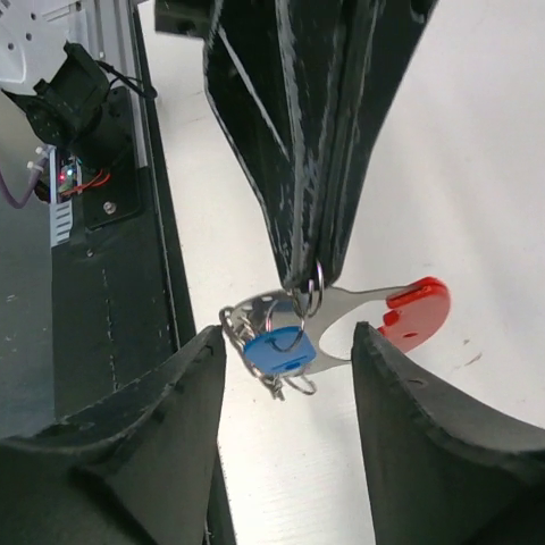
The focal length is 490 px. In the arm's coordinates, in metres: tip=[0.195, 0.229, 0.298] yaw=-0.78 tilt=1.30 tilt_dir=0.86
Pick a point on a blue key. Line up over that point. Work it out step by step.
Blue key: at (266, 341)
Where the gripper would land: (301, 351)
Error right in the picture ≈ -0.011 m
Error up in the picture ≈ 0.003 m
Picture right, in the arm's axes = (cos(yaw), sin(yaw)) = (cos(-0.78), sin(-0.78)) = (0.711, -0.703)
Picture up, in the arm's axes = (-sin(yaw), cos(yaw)) = (0.703, 0.711)
Move = error right × picture right + error up × picture up = -0.011 × (0.711, -0.703) + 0.003 × (0.703, 0.711) = (-0.006, 0.010) m
Target = tip + move = (0.195, 0.229) + (-0.006, 0.010) = (0.189, 0.239) m
Distance to move = √((-0.006)² + 0.010²) = 0.012 m
Lined up before the move (within 0.02 m)? 0.012 < 0.02, so yes
